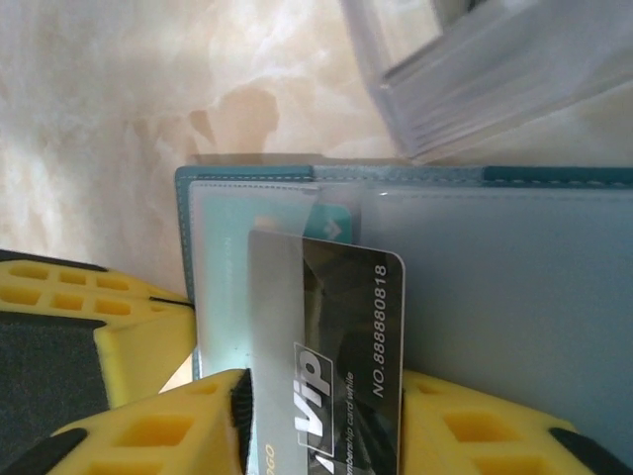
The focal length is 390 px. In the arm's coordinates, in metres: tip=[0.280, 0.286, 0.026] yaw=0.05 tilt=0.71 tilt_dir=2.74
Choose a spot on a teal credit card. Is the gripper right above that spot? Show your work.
Teal credit card: at (331, 223)
Where the gripper would land: (322, 386)
Offset right in the image ≈ -0.003 m
Offset up in the image ≈ 0.038 m
Image right, in the arm's axes = (cos(yaw), sin(yaw)) = (cos(0.05), sin(0.05)) = (0.999, 0.050)
Image up, in the arm's axes = (-sin(yaw), cos(yaw)) = (-0.050, 0.999)
Move = offset right × image right + offset up × image up = -0.003 × (0.999, 0.050) + 0.038 × (-0.050, 0.999) = (-0.005, 0.038) m
Goal = tip + move = (0.280, 0.286) + (-0.005, 0.038) = (0.275, 0.324) m
Length of the move = √((-0.005)² + 0.038²) = 0.038 m
Lined up (within 0.02 m)? 0.038 ≥ 0.02, so no
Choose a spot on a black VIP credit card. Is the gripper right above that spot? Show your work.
Black VIP credit card: at (346, 317)
Where the gripper would land: (322, 386)
Offset right in the image ≈ 0.008 m
Offset up in the image ≈ 0.020 m
Image right, in the arm's axes = (cos(yaw), sin(yaw)) = (cos(0.05), sin(0.05)) = (0.999, 0.050)
Image up, in the arm's axes = (-sin(yaw), cos(yaw)) = (-0.050, 0.999)
Move = offset right × image right + offset up × image up = 0.008 × (0.999, 0.050) + 0.020 × (-0.050, 0.999) = (0.007, 0.020) m
Goal = tip + move = (0.280, 0.286) + (0.007, 0.020) = (0.287, 0.306) m
Length of the move = √(0.007² + 0.020²) = 0.021 m
Lined up (within 0.02 m)? 0.021 ≥ 0.02, so no
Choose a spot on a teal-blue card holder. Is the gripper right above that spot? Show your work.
Teal-blue card holder: at (514, 297)
Where the gripper would land: (322, 386)
Offset right in the image ≈ 0.038 m
Offset up in the image ≈ 0.026 m
Image right, in the arm's axes = (cos(yaw), sin(yaw)) = (cos(0.05), sin(0.05)) = (0.999, 0.050)
Image up, in the arm's axes = (-sin(yaw), cos(yaw)) = (-0.050, 0.999)
Move = offset right × image right + offset up × image up = 0.038 × (0.999, 0.050) + 0.026 × (-0.050, 0.999) = (0.037, 0.028) m
Goal = tip + move = (0.280, 0.286) + (0.037, 0.028) = (0.317, 0.314) m
Length of the move = √(0.037² + 0.028²) = 0.046 m
Lined up (within 0.02 m)? 0.046 ≥ 0.02, so no
